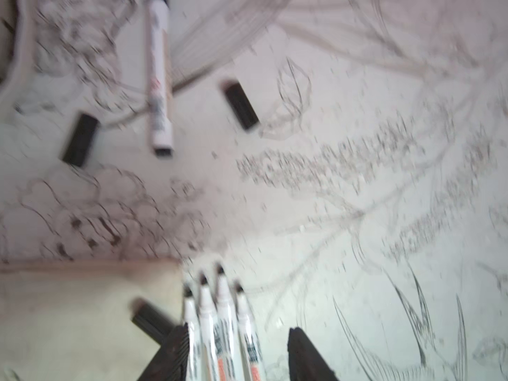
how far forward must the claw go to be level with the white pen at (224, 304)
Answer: approx. 2.5 in
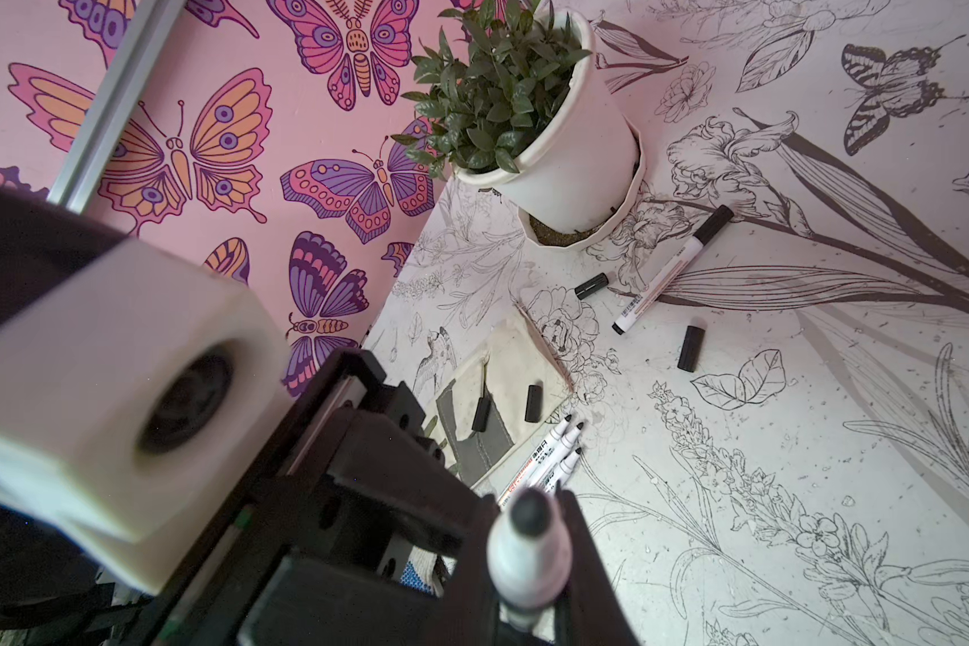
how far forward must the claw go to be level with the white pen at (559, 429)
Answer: approx. 8.3 in
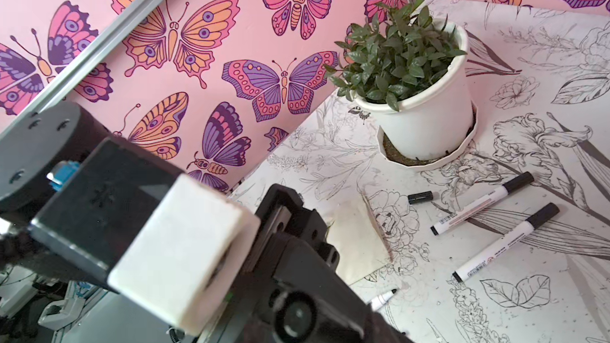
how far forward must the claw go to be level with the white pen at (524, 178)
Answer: approx. 10.5 in
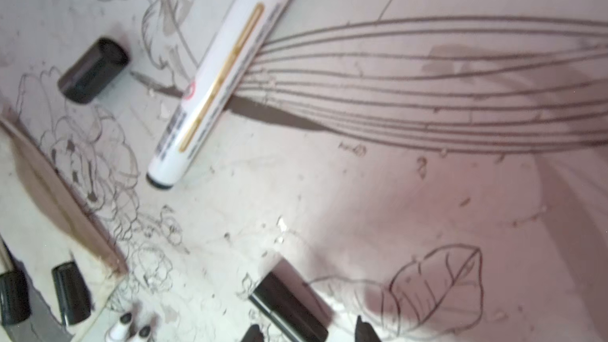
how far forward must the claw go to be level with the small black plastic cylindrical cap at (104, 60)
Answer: approx. 2.5 in
